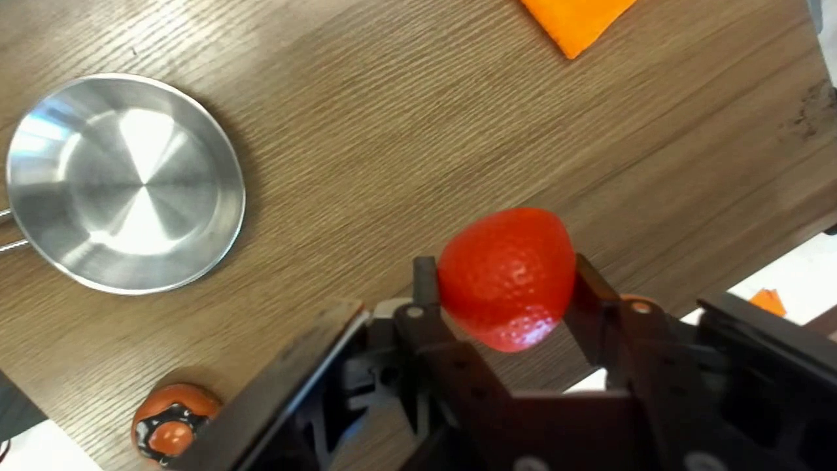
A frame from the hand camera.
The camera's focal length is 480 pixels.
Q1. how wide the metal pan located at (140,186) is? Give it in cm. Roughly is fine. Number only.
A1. 14

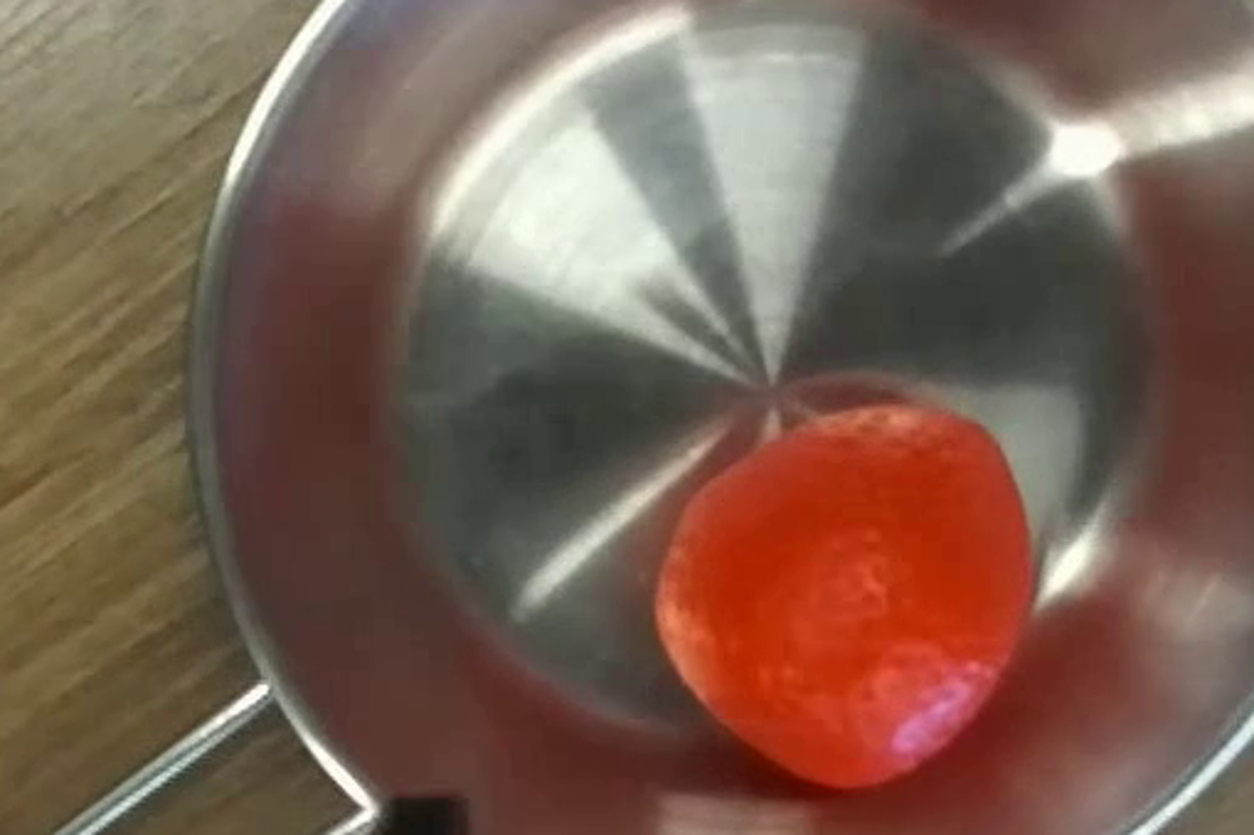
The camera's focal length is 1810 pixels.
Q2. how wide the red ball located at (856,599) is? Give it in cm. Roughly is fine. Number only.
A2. 5

